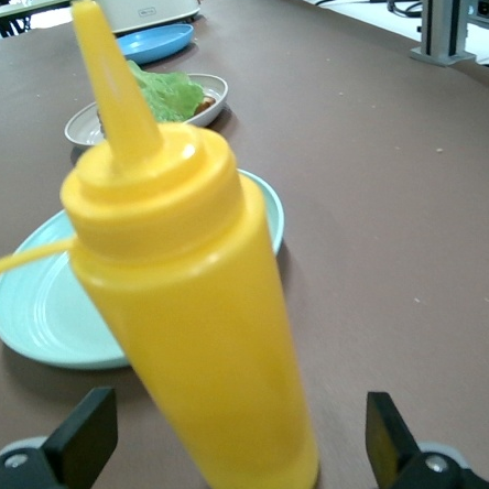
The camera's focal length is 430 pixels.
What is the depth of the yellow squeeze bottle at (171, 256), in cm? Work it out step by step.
True size ~ 4.1 cm
Opposite edges: (77, 277), (269, 236)
Apparent size = sqrt((269 - 77)**2 + (277 - 236)**2) = 196 px
Distance from the camera = focal length * true size / apparent size = 430 * 4.1 / 196 = 9.0 cm
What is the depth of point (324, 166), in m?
0.38
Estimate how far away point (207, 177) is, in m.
0.08
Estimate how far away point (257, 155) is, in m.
0.41
